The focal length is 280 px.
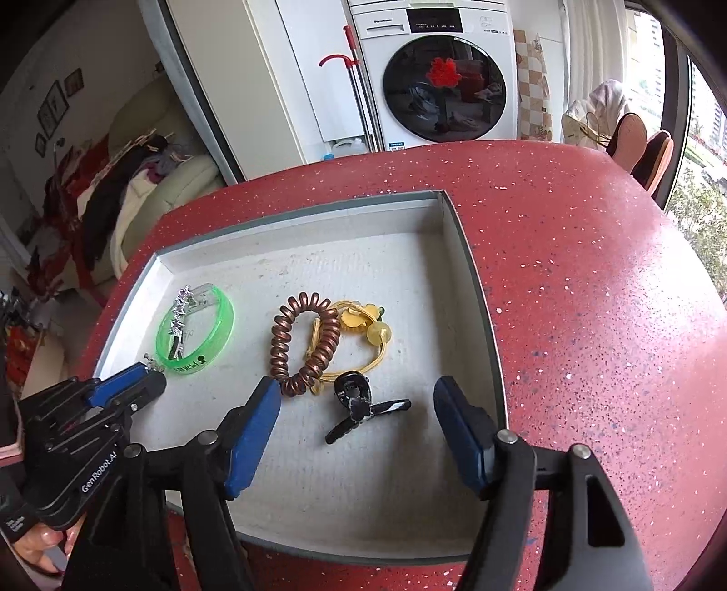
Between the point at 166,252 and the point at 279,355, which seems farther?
the point at 166,252

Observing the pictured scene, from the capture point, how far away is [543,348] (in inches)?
5.26

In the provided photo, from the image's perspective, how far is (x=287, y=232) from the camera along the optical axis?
21.7 cm

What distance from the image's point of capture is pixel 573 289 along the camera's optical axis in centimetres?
14.8

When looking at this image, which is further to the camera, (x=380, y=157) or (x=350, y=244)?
(x=380, y=157)

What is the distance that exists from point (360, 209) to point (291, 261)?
0.223 feet

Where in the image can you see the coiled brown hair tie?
(302, 346)

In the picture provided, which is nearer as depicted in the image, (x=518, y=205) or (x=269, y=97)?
(x=518, y=205)

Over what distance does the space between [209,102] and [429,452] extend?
3.614 feet

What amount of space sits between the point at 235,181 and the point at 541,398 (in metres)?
1.164

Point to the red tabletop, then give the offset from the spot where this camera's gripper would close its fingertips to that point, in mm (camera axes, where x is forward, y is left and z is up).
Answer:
(591, 318), offset (4, -151, 31)

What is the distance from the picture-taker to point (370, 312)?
6.33 inches

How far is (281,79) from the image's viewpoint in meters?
0.665

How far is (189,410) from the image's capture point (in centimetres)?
15.7

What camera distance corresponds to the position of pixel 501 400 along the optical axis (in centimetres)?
9.4

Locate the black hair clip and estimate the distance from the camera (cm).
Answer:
(364,405), 12.1 cm

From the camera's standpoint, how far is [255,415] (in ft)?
0.292

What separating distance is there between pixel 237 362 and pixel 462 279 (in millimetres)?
149

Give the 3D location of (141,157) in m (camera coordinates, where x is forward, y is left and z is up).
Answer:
(0.752, 0.868, 0.617)

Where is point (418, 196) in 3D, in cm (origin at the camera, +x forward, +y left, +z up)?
(18.3, -4.4, 8.0)
